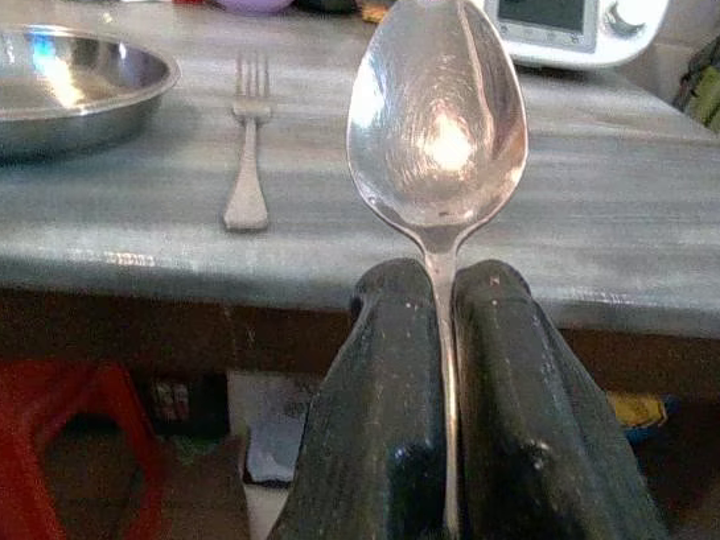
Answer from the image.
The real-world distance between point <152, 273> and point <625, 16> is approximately 545 millimeters.
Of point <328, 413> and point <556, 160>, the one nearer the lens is point <328, 413>.
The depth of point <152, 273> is 214 millimeters.
